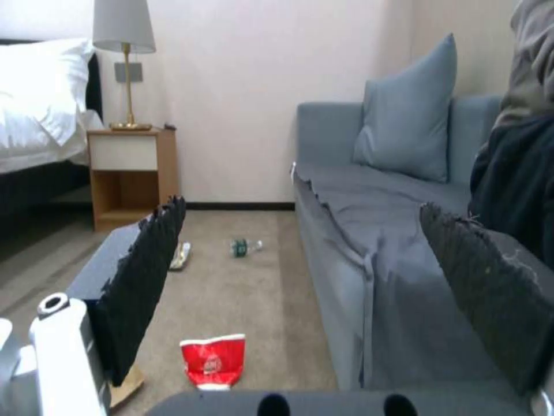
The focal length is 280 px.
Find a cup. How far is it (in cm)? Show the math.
Pixel: (213, 360)
Endpoints: (184, 367), (244, 360)
Size in pixels = sqrt((244 - 184)^2 + (367 - 360)^2) = 60 px
Physical size: about 15.3 cm
Depth = focal length * physical size / size in pixels = 280 * 15.3 / 60 = 71.4 cm
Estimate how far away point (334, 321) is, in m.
0.73
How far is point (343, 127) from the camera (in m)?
1.83
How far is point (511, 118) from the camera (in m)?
0.72
